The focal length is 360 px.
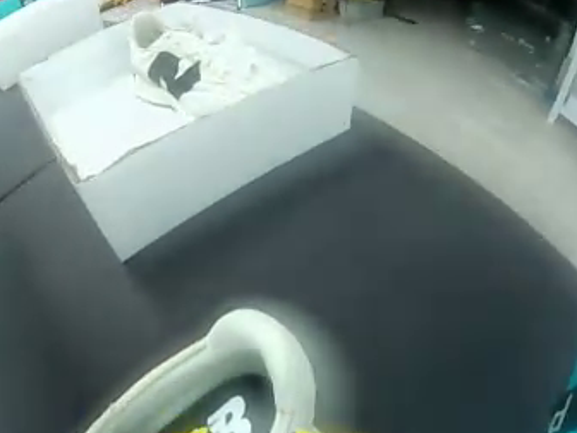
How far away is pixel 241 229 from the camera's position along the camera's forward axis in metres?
0.320

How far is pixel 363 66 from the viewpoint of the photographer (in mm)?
2189

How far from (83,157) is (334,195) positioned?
12.04 inches

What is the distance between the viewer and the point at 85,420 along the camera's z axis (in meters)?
0.205

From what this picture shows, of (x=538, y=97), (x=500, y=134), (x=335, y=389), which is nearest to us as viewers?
(x=335, y=389)

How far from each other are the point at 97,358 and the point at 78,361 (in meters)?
0.018

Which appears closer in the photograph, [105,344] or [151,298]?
[105,344]

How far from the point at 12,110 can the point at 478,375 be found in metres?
0.824

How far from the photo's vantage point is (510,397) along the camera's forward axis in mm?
219

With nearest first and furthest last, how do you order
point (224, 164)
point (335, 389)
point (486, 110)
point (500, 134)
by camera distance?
point (335, 389)
point (224, 164)
point (500, 134)
point (486, 110)

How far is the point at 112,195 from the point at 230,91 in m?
0.177

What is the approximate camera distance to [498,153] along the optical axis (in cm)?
166.7

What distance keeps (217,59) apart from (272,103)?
0.393 feet

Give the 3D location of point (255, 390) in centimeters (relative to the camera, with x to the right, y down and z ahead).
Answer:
(-2.1, 11.2, 21.5)

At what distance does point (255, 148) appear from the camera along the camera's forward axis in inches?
13.16

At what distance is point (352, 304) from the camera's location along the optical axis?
27.2 cm

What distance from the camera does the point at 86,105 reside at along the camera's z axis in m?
0.489

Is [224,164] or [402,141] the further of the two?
[402,141]

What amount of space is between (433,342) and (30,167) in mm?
519

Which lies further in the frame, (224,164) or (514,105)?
(514,105)

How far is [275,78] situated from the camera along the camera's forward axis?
1.162 ft

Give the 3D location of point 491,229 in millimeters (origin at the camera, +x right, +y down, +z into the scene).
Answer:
(205, 3, 326)

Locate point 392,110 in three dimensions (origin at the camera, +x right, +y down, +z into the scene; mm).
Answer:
(552, -581, 1838)
